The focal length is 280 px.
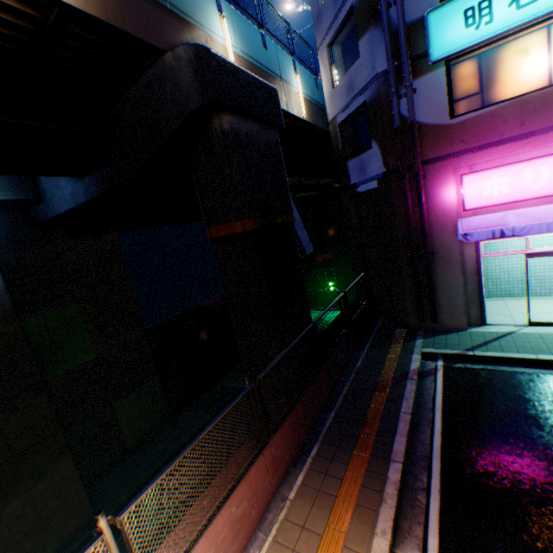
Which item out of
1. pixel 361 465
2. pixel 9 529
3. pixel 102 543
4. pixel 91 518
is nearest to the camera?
pixel 102 543

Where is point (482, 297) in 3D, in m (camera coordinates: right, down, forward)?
(6.95, 0.71, 9.32)

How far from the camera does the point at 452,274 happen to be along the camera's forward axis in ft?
30.4

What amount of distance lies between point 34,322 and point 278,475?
13.6m

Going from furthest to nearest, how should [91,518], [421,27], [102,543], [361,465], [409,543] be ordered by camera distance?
1. [91,518]
2. [421,27]
3. [361,465]
4. [409,543]
5. [102,543]

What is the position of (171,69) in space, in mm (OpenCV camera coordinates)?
(-2533, -4993, 6672)

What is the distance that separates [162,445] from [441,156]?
62.8 feet

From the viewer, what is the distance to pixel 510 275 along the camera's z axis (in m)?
11.2

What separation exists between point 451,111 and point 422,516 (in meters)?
10.0

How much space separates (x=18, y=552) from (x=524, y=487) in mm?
16141

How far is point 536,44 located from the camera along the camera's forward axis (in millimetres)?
7434

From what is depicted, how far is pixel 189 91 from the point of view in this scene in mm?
6613

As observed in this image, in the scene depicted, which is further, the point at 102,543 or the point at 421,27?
the point at 421,27

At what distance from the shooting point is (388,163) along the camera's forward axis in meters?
9.38

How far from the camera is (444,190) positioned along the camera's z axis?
28.8 ft

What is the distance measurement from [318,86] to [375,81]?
7.08 m

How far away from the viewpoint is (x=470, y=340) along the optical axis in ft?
28.8

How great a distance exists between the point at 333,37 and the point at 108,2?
8564 mm

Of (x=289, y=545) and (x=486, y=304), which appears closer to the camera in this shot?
(x=289, y=545)

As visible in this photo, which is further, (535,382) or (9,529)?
(9,529)

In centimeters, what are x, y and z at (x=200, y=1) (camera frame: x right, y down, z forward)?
(-212, -771, 775)

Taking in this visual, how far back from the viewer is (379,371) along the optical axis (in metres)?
8.19

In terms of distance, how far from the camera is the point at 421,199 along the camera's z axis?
8836mm
